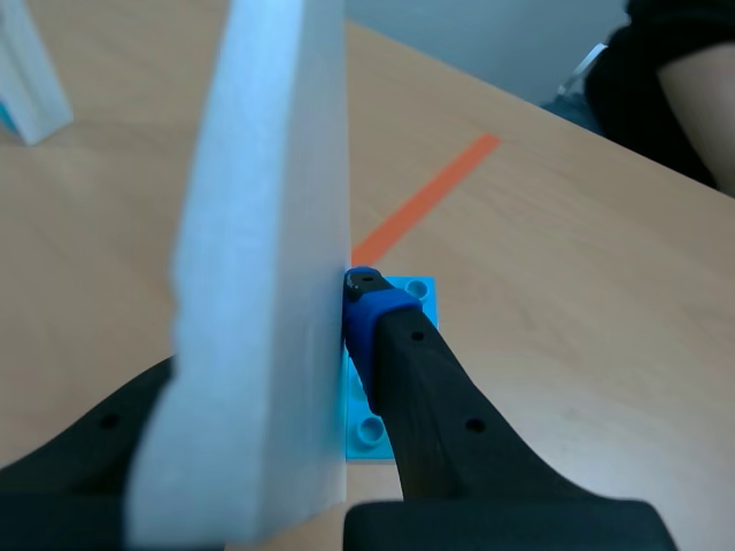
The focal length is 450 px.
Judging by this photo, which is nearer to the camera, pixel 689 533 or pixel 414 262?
pixel 689 533

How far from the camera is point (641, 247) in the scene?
39.8 cm

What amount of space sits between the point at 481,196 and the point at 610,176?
160 millimetres

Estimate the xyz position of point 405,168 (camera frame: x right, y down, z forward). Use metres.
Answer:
(0.029, -0.098, 0.418)

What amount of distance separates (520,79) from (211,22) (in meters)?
0.663

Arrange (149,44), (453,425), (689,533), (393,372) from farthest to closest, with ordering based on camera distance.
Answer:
1. (149,44)
2. (689,533)
3. (393,372)
4. (453,425)

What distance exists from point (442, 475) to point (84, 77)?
52.3 centimetres

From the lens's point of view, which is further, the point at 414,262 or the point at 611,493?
the point at 414,262

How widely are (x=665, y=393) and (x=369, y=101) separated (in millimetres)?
382

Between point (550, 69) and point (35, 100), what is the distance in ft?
2.952

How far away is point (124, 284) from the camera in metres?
0.296

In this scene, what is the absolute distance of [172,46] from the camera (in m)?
0.496

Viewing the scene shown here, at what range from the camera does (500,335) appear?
1.034ft

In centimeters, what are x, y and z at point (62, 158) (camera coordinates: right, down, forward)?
(-25.3, -9.3, 36.0)

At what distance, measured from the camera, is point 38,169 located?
34.9 cm

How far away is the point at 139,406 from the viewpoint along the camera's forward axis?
0.071 metres

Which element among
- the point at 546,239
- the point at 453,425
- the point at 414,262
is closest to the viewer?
the point at 453,425

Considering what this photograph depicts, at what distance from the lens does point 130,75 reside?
449mm

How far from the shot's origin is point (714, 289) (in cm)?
37.8

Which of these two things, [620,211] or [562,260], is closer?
[562,260]

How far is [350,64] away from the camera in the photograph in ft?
1.731

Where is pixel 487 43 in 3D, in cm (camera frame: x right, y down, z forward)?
(23.3, -47.7, 92.0)
